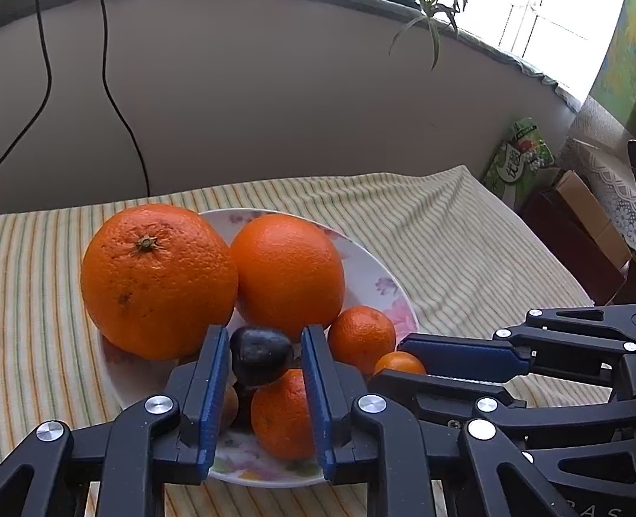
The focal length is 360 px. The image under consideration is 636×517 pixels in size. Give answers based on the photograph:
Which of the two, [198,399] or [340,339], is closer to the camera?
[198,399]

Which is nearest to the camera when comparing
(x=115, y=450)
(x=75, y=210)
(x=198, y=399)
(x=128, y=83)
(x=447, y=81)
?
(x=115, y=450)

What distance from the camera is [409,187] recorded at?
390 mm

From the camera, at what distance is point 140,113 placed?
352 mm

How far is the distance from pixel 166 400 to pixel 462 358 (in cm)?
12.1

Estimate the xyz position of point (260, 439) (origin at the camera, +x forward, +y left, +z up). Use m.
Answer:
(0.140, 0.022, -0.077)

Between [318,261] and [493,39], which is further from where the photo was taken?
[493,39]

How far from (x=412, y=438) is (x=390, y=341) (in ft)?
0.384

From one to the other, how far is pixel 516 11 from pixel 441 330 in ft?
6.914

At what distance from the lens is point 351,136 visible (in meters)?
0.540

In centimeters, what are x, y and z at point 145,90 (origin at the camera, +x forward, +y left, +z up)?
(33.6, 18.5, 18.6)

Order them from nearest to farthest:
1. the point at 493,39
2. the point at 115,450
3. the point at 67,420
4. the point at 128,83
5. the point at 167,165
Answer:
the point at 115,450 → the point at 67,420 → the point at 128,83 → the point at 167,165 → the point at 493,39

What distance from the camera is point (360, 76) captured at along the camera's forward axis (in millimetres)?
467

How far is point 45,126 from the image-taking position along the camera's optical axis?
0.292 m

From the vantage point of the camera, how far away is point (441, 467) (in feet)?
0.226

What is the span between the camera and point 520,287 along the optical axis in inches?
13.11

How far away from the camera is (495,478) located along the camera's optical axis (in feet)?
0.185

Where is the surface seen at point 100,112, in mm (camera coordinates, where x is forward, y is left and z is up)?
(322, 234, 160)

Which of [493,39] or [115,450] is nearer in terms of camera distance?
[115,450]

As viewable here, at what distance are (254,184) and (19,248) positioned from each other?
0.693ft

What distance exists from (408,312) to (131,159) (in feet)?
1.183

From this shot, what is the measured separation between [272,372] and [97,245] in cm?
8.9

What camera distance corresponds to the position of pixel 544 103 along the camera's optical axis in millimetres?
752
